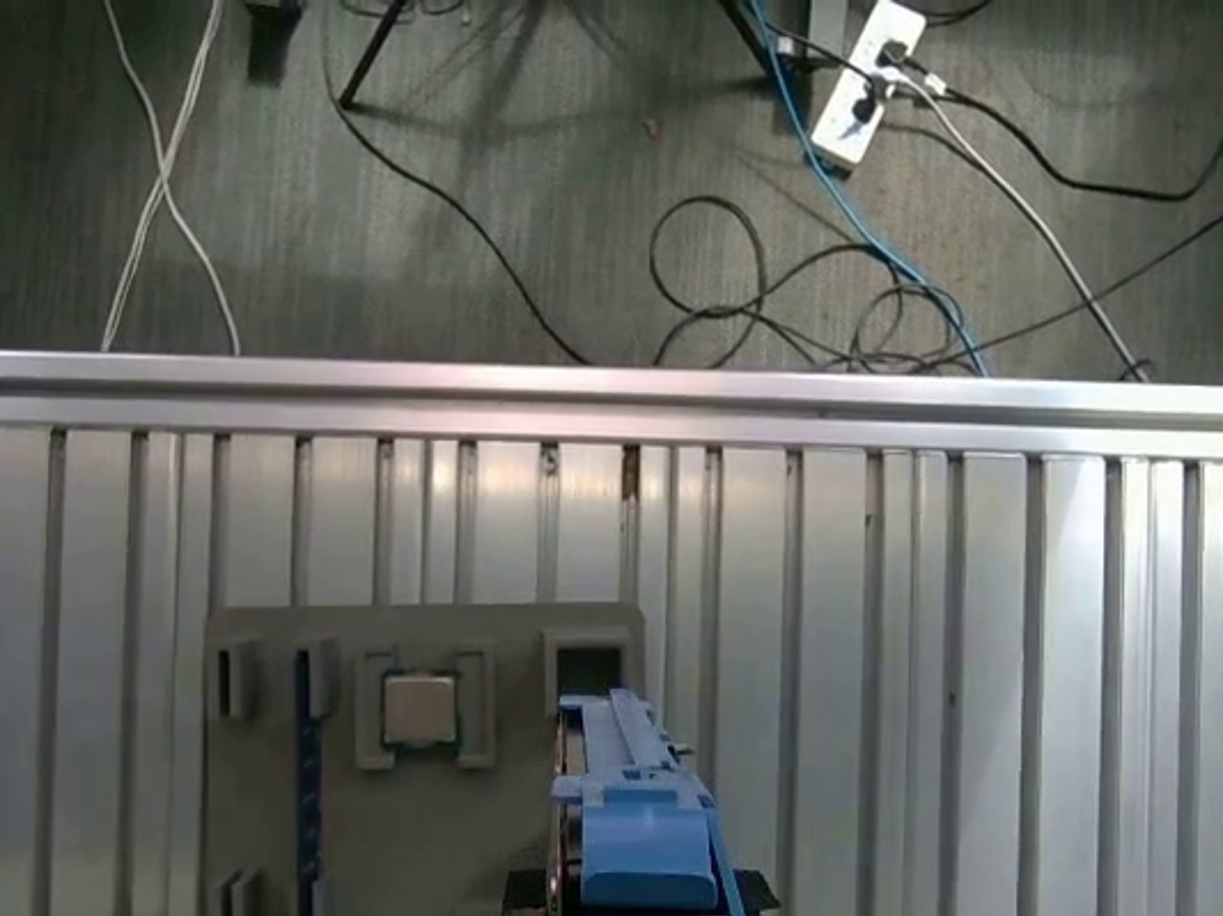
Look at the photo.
If pixel size alone were used to judge real size, would that method overestimate or underestimate the disk at column 634, row 882 relative to the small square processor chip at column 418, row 710? Answer: overestimate
Setting something down next to the disk at column 634, row 882 but not between the disk at column 634, row 882 and the small square processor chip at column 418, row 710, which side of the disk at column 634, row 882 should it go, right or left? Answer: right
A robot must reject the incorrect claim about distance to the camera. Which does it reject: the disk at column 634, row 882 is nearer or the small square processor chip at column 418, row 710 is nearer? Answer: the small square processor chip is nearer
Starting your eye at the disk at column 634, row 882 in the image and moving it to the small square processor chip at column 418, row 710, does your gaze move left or right? Answer: left
